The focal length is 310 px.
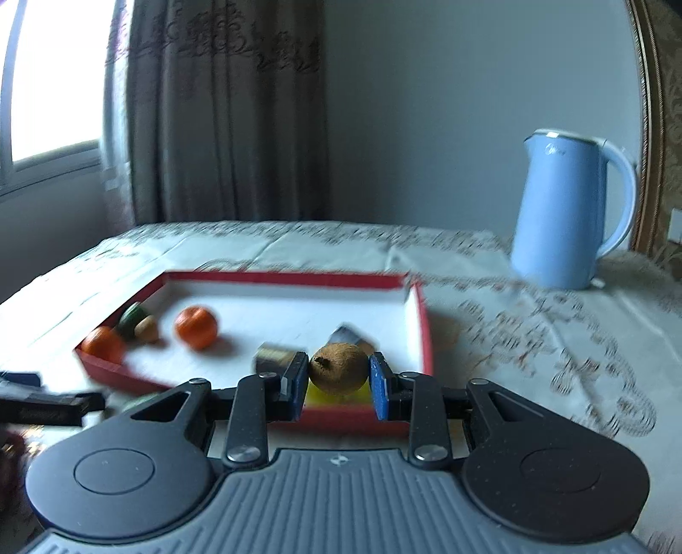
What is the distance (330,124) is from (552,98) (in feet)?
2.932

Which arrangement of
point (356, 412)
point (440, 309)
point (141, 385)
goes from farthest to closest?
point (440, 309), point (141, 385), point (356, 412)

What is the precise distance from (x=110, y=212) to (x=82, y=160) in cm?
20.8

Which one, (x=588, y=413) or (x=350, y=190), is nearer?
(x=588, y=413)

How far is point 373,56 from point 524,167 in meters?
0.722

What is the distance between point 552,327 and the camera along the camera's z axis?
29.7cm

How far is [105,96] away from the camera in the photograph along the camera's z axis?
2.093 feet

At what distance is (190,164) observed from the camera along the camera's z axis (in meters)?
0.840

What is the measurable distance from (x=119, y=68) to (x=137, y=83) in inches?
3.76

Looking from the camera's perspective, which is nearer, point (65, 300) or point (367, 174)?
point (65, 300)

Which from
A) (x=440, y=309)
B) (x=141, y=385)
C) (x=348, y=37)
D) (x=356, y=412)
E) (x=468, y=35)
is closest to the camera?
(x=356, y=412)

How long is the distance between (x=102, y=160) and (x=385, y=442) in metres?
1.039

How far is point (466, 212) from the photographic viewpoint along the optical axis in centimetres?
107.4

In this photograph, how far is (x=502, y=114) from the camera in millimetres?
874

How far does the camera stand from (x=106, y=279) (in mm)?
438

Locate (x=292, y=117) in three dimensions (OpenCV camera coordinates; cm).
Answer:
(-18.4, -66.0, 114.0)

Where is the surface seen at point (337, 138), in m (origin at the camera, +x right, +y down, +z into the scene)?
(-0.004, -0.612, 1.251)

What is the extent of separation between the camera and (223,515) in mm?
39

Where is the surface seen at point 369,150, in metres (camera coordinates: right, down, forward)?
(0.125, -0.532, 1.191)

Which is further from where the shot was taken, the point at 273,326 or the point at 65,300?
the point at 65,300

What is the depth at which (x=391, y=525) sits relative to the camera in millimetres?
39

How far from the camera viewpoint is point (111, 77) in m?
0.620

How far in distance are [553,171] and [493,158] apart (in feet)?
2.280
